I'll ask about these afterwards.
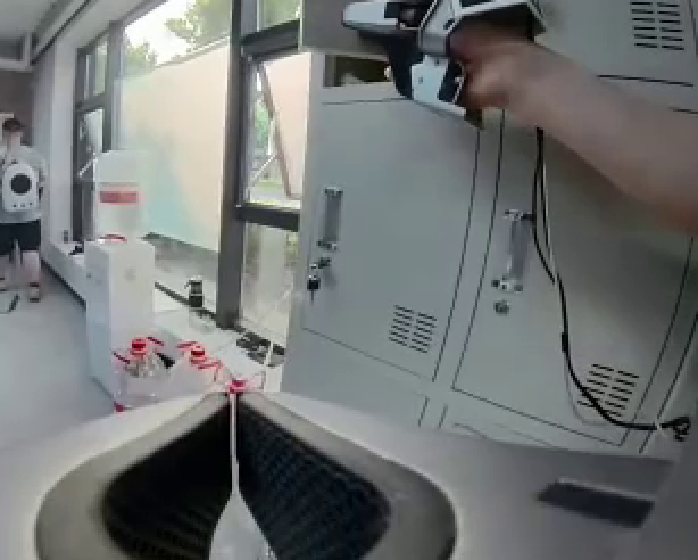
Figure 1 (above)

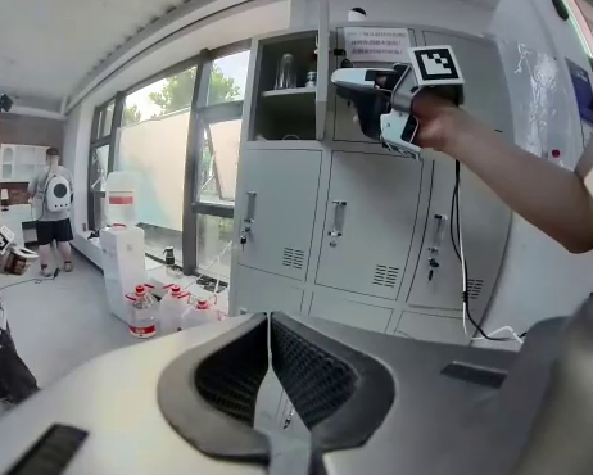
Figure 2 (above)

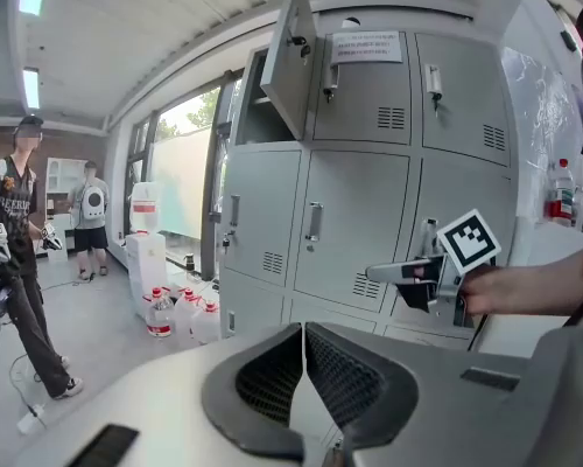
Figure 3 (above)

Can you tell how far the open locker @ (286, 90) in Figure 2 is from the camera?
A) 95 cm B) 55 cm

B) 55 cm

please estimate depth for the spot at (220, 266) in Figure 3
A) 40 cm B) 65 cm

B) 65 cm

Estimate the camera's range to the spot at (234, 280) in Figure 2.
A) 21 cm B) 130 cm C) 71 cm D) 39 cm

C) 71 cm

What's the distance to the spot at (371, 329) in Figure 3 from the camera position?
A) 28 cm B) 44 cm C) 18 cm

B) 44 cm

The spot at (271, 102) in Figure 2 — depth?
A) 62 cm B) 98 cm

A) 62 cm

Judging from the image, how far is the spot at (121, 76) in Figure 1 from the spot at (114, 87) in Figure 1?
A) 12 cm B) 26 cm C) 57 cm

A) 12 cm

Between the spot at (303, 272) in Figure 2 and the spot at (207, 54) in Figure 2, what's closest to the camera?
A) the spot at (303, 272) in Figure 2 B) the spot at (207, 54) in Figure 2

A) the spot at (303, 272) in Figure 2

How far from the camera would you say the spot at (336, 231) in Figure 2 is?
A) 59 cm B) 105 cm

A) 59 cm

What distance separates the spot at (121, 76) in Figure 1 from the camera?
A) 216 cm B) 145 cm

A) 216 cm

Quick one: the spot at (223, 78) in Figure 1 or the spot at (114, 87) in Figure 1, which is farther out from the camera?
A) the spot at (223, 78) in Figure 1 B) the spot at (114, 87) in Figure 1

B) the spot at (114, 87) in Figure 1

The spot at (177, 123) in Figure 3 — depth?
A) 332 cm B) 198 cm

B) 198 cm

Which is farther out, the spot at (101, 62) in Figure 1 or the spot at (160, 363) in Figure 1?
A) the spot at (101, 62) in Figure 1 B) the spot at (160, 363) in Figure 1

A) the spot at (101, 62) in Figure 1

